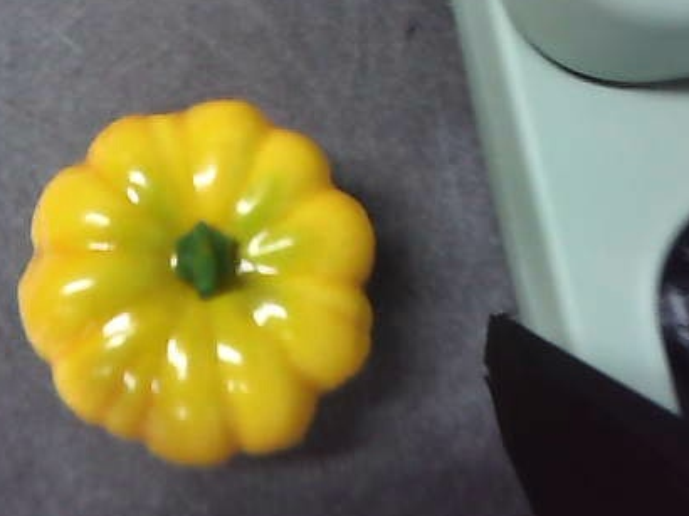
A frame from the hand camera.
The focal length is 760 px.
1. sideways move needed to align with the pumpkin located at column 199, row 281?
0.008 meters left
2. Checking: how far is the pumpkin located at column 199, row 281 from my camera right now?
0.153 meters
